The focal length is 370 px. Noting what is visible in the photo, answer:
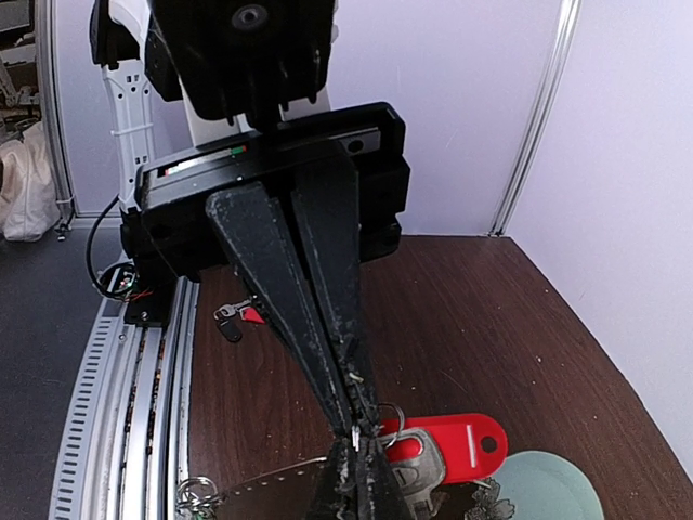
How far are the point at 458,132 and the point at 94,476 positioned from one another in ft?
2.76

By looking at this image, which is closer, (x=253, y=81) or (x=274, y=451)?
(x=253, y=81)

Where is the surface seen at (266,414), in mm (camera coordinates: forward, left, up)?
(399, 99, -185)

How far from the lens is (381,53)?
60.0 centimetres

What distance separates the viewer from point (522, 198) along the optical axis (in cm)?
82.5

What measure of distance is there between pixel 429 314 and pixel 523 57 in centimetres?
57.5

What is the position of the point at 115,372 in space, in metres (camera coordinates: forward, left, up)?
(0.390, 0.303, -0.147)

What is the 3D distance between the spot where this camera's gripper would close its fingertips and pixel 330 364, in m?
0.03

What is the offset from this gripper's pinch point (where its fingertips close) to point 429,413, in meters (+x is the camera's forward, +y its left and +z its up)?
(0.342, -0.098, -0.144)

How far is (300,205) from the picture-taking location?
10.7 centimetres

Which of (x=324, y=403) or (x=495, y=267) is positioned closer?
(x=324, y=403)

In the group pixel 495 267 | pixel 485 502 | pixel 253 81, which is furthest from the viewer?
pixel 495 267

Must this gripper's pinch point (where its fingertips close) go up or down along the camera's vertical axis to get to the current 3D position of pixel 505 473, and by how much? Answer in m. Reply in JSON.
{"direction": "down", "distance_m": 0.200}

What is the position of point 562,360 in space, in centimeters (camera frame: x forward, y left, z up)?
(53.9, -35.9, -17.5)

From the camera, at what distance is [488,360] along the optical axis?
523mm

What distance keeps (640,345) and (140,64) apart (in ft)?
2.84

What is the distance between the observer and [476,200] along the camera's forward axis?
85.3 cm

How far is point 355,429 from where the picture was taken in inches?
3.58

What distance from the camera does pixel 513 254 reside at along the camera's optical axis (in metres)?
0.80

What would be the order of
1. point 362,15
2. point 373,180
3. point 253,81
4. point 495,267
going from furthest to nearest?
point 495,267 > point 362,15 > point 373,180 > point 253,81

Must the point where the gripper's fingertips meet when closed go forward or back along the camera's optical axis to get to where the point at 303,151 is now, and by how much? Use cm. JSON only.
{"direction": "forward", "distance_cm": 2.3}

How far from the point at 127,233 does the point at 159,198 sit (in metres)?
0.40

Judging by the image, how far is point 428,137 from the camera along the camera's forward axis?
725 mm

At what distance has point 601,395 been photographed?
1.578ft

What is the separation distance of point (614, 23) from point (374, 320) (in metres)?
0.74

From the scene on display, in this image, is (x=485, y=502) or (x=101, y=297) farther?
(x=101, y=297)

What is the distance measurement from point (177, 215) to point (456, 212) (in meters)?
0.82
